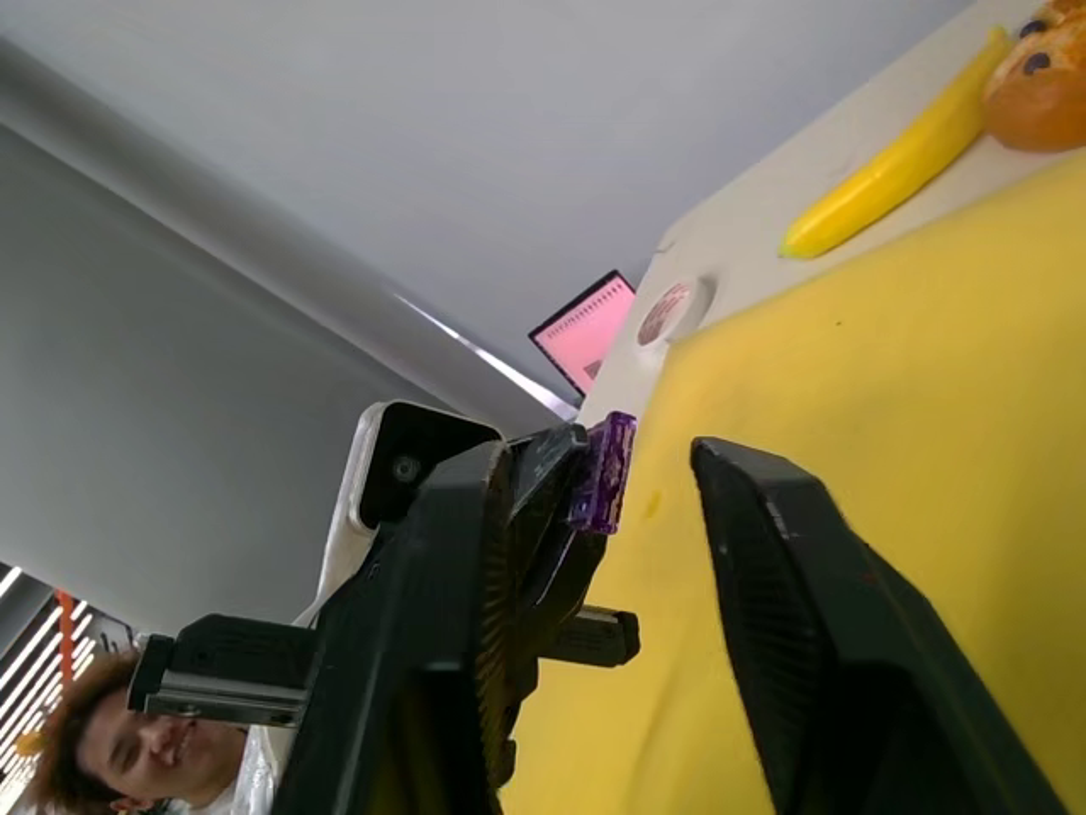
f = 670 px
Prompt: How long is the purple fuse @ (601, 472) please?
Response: 2.1 centimetres

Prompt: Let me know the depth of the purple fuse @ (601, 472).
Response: 11.3 centimetres

